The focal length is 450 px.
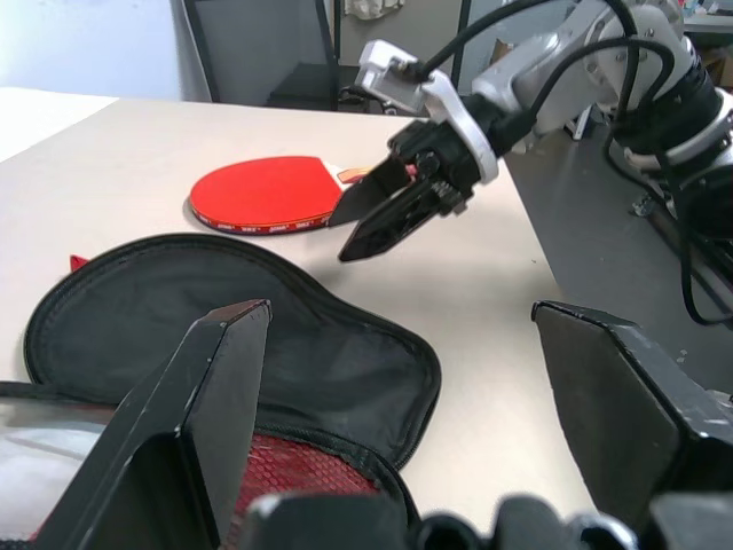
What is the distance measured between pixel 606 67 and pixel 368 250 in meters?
0.185

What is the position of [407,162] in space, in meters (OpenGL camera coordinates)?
(0.026, 0.073, -0.285)

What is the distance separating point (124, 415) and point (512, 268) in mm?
370

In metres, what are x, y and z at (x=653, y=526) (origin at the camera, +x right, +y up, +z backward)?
(0.034, -0.030, -0.053)

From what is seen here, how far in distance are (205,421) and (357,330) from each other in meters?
0.254

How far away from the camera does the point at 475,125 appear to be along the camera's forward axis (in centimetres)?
27.1

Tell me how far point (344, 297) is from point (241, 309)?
263 millimetres

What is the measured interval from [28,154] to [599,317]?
693 mm

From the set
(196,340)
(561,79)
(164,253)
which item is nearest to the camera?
(196,340)

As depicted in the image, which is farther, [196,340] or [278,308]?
[278,308]

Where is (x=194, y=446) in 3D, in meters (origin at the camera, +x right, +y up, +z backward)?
(-0.023, -0.023, -0.060)

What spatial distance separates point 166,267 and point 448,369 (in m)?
0.241

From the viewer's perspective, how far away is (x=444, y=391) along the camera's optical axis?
286 millimetres

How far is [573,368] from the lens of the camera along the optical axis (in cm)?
8.7

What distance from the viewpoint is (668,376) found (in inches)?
2.62

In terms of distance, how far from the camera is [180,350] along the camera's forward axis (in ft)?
0.236

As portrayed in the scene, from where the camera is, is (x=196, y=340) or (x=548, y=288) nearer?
(x=196, y=340)

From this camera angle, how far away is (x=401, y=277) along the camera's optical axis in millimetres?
377

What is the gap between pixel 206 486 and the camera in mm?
63

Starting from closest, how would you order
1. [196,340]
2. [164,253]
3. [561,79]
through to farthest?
[196,340], [561,79], [164,253]

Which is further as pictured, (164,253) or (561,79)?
(164,253)

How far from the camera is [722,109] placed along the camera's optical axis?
282 millimetres

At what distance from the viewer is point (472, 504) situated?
0.227 m
